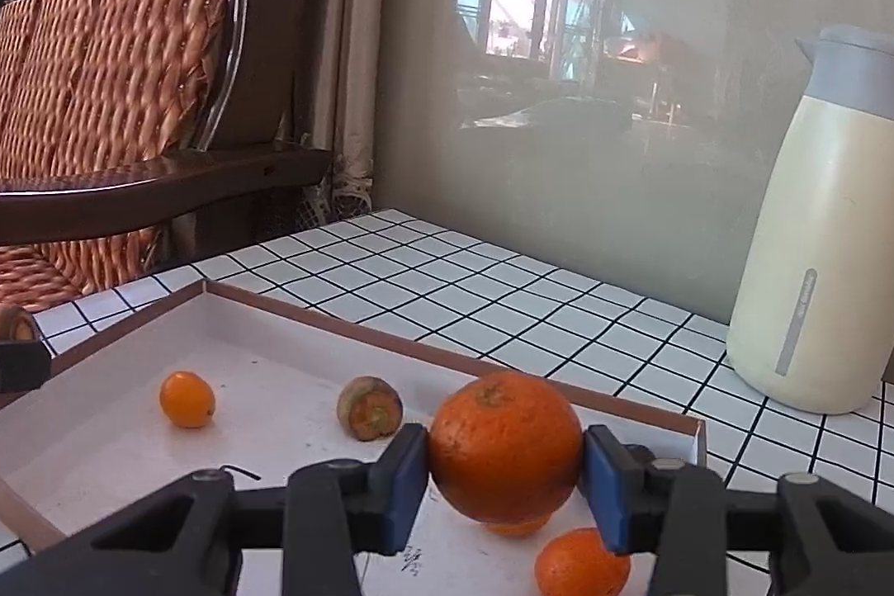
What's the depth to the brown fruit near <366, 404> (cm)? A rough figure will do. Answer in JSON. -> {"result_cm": 33}
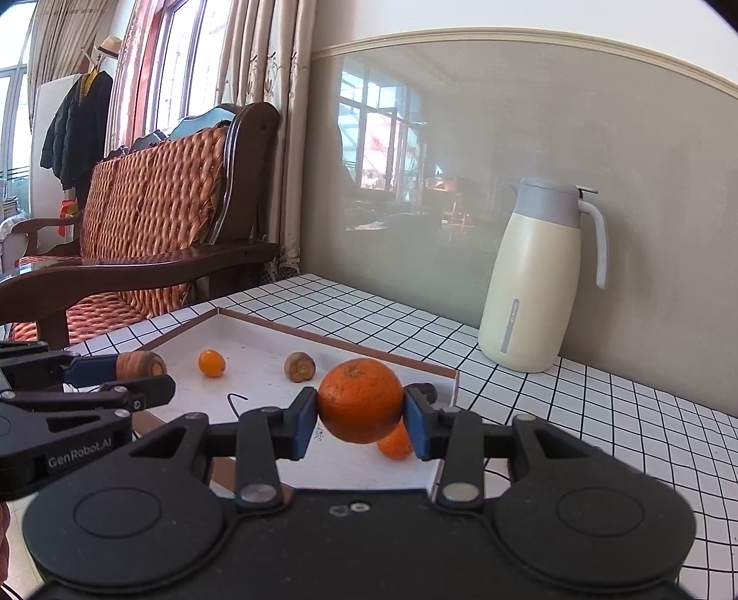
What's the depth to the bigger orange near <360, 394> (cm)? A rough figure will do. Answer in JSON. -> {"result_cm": 13}
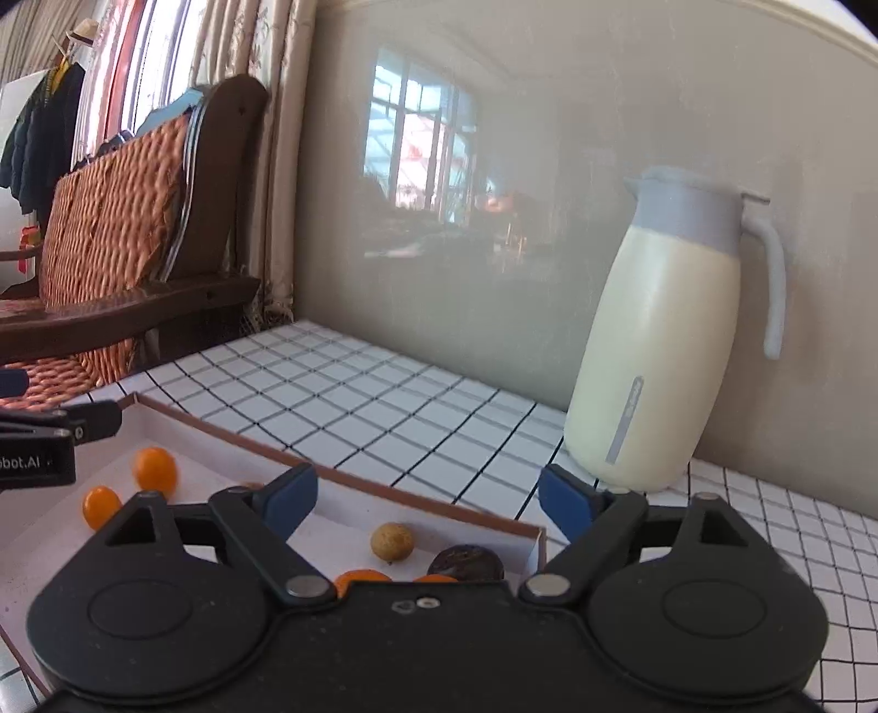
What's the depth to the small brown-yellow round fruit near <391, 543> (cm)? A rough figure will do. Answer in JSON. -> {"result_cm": 23}
